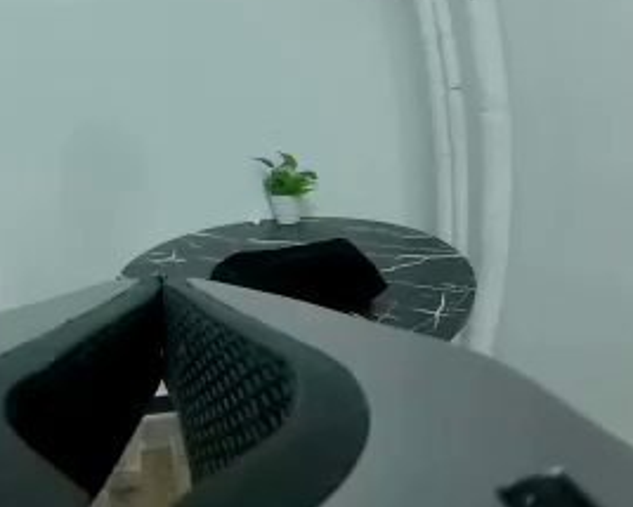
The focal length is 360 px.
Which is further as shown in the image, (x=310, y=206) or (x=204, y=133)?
(x=310, y=206)

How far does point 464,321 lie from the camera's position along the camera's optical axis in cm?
64.0

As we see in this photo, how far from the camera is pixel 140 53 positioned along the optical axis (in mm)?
868

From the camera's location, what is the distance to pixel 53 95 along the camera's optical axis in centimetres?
78.3

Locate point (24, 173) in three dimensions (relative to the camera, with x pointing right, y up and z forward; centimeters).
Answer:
(-85.7, 18.2, 82.3)

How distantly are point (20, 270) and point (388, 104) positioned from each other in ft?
4.709

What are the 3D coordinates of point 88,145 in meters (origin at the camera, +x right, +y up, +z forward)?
(-0.668, 0.292, 0.888)

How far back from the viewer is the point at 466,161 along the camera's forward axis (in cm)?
108.7

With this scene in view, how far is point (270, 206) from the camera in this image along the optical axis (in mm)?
1241

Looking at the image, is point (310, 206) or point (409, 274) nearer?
point (409, 274)

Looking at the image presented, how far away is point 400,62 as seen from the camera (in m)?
1.317

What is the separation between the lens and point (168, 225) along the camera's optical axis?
109.5 cm

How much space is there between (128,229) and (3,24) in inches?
31.22

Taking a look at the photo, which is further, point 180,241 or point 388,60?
point 388,60

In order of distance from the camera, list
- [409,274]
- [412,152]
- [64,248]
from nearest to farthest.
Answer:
[409,274], [64,248], [412,152]

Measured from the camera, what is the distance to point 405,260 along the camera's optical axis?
88.3 cm

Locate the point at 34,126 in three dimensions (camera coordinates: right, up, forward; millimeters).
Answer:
(-820, 330, 788)

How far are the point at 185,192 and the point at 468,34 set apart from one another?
95.9cm

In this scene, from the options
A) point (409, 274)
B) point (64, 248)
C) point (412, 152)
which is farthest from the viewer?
point (412, 152)

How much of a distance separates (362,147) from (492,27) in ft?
2.006

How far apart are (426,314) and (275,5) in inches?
40.25

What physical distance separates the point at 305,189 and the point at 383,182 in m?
0.405

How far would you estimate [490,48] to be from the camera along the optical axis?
0.865 metres
